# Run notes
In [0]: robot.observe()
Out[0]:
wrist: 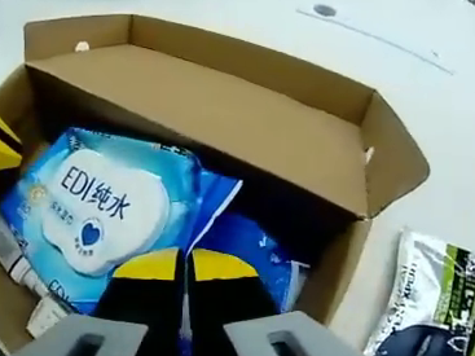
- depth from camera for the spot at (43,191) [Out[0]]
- 15cm
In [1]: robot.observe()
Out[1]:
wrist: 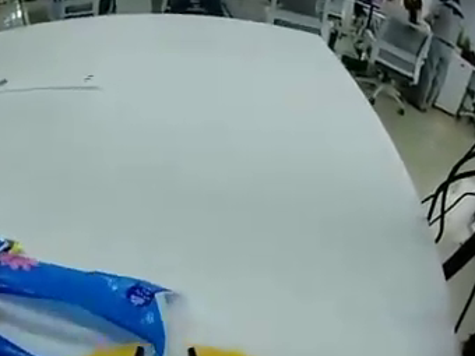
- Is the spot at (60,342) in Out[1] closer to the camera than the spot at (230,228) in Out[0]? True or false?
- True
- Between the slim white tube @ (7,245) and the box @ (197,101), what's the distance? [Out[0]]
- 19cm
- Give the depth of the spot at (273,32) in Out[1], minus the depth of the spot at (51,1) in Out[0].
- 35cm
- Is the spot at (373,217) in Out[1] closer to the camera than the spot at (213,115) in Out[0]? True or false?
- False
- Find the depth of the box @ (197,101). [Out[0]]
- 19cm
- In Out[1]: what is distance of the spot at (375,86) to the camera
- 273cm
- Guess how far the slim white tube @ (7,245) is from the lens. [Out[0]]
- 16cm
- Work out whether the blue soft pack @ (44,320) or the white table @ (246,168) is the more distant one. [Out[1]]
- The white table
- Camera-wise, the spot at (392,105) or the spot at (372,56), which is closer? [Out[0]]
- The spot at (392,105)
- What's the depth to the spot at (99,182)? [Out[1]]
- 26cm
